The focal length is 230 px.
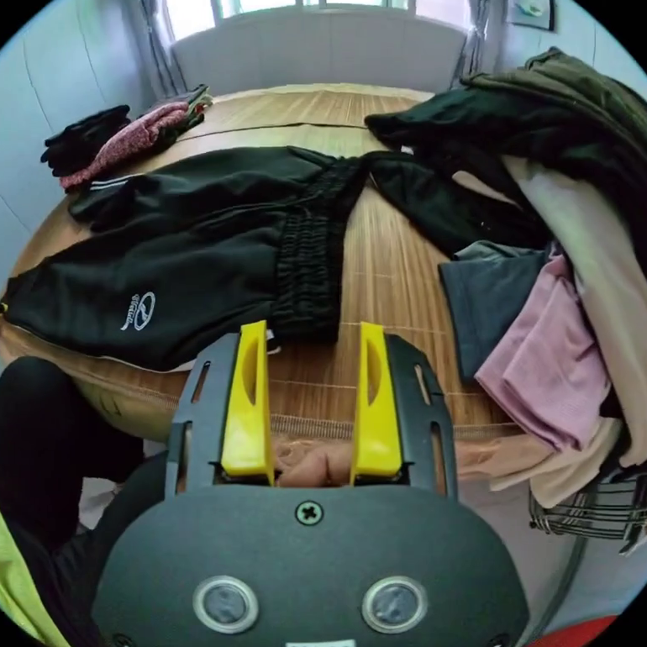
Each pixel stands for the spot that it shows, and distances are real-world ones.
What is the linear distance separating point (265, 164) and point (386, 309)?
456 mm

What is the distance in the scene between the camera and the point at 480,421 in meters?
0.25

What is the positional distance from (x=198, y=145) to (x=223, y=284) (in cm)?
82.5

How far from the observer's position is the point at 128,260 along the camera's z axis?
0.37 metres

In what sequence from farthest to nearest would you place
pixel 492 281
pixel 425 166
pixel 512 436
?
pixel 425 166 → pixel 492 281 → pixel 512 436

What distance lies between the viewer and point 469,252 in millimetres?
368

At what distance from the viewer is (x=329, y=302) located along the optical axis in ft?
0.99

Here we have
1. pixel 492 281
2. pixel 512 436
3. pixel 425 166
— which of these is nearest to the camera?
pixel 512 436

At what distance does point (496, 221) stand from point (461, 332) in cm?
34.0

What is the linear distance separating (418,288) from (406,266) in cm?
4.7

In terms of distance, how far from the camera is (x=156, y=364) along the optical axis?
0.945 feet

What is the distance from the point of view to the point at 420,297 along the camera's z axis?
1.147 feet

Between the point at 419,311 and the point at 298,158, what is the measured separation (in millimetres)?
468

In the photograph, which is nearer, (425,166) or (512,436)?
(512,436)

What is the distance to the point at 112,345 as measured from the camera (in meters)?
0.29

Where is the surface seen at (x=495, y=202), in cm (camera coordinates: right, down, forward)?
(41.2, -29.6, 43.7)

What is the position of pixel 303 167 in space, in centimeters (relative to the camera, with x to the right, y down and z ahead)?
(-4.3, -35.9, 47.7)

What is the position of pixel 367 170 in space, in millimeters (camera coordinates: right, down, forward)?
(109, -370, 502)

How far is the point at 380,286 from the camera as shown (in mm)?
358

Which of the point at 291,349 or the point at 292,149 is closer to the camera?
the point at 291,349

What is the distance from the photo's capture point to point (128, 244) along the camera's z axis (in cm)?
38.8

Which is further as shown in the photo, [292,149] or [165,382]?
[292,149]

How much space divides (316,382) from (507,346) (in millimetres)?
266
